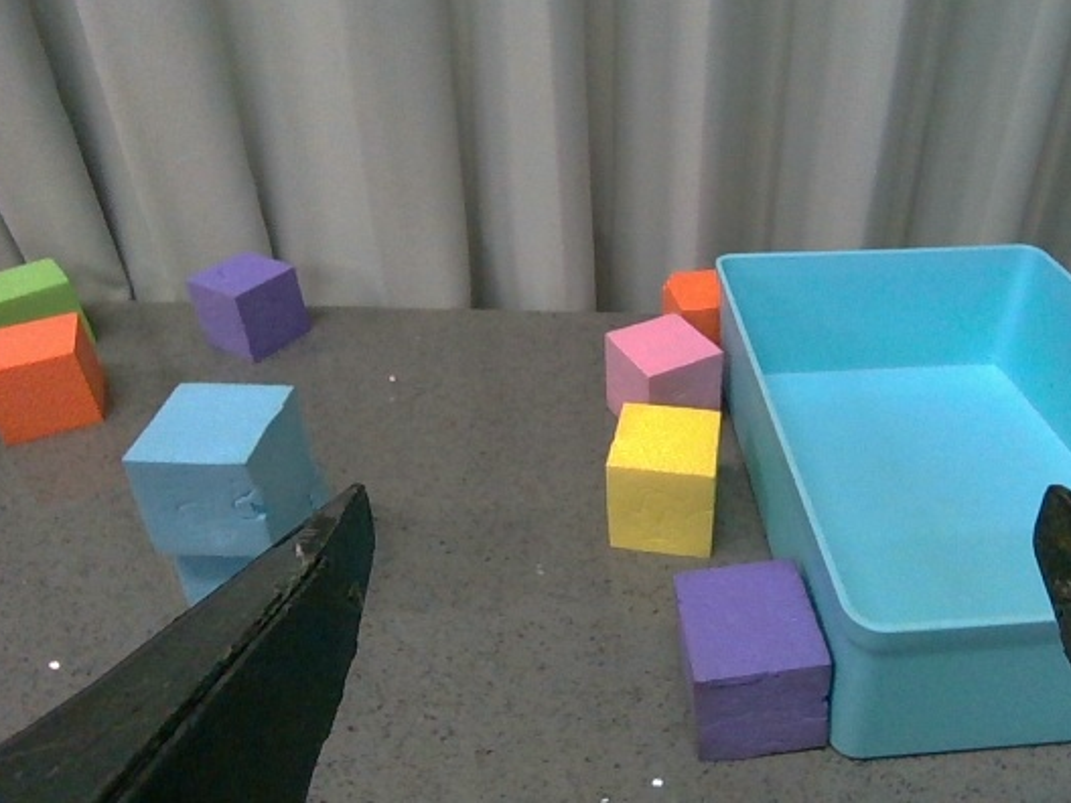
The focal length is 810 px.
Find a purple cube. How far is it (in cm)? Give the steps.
Position in the image: (757, 666)
Opposite edges: (743, 563), (770, 752)
Apparent size = √((770 - 743)² + (752 - 563)²) = 191 px
Actual size ≈ 8.2 cm
Depth = focal length × actual size / apparent size = 810 × 8.2 / 191 = 34.8 cm
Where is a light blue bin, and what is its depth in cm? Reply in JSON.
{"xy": [915, 388], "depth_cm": 60.6}
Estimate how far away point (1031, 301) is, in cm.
58.7
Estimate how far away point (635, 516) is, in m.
0.46
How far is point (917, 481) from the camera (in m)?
0.52
